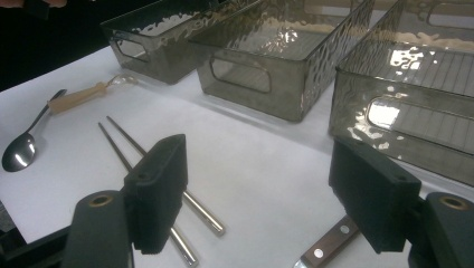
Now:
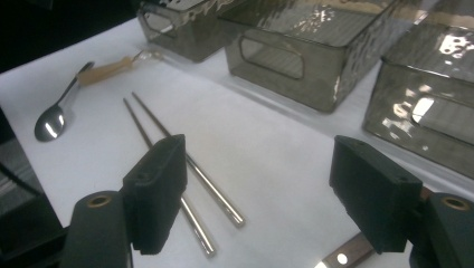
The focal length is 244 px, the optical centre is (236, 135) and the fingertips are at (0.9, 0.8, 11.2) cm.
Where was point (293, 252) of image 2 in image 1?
[273, 254]
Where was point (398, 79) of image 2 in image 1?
[353, 86]
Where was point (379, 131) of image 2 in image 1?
[343, 134]
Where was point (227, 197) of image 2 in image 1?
[206, 207]
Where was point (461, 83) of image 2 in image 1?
[407, 86]
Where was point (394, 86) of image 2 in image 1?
[350, 92]
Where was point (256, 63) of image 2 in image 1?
[228, 81]
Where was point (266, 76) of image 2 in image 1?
[238, 92]
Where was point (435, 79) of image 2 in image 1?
[383, 84]
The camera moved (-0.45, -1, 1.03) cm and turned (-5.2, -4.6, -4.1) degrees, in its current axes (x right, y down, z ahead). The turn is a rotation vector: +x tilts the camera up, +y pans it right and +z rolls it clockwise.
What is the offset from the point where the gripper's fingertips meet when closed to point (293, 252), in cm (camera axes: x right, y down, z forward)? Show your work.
Same point in image 1: (273, 254)
Lens distortion: small
Without the rotation = (273, 254) rotated by (5.2, 4.6, 4.1) degrees = (284, 232)
Shift in y = 232 - 252 = -20 px
Pixels from centre = 232 - 135 = 97 px
Depth = (focal length × move down - pixels from centre × move ahead) / shift = (244 × (-1) - 97 × 1.03) / (-20) = (-244 - 99.91) / (-20) = -343.91 / (-20) = 17.2 cm
Right of the camera ≈ 4.1 cm
Down from the camera ≈ 8.4 cm
From the fingertips = (right, down, depth) - fingertips = (4.1, 8.4, 17.2) - (0.9, 0.8, 11.2) = (3.2, 7.6, 6.0) cm
Between the fingers? no
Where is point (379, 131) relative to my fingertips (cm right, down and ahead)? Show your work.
Same point in image 1: (343, 134)
Lens distortion: small
Without the rotation = (343, 134) rotated by (5.2, 4.6, 4.1) degrees = (368, 120)
Shift in x = 368 - 379 = -11 px
Pixels from centre = 368 - 236 = 132 px
Depth = (focal length × move right - pixels from centre × move ahead) / shift = (244 × (-0.45) - 132 × 1.03) / (-11) = (-109.8 - 135.96) / (-11) = -245.76 / (-11) = 22.3 cm
Right of the camera ≈ 13.2 cm
Down from the camera ≈ -0.4 cm
From the fingertips = (right, down, depth) - fingertips = (13.2, -0.4, 22.3) - (0.9, 0.8, 11.2) = (12.3, -1.2, 11.1) cm
Between the fingers? no
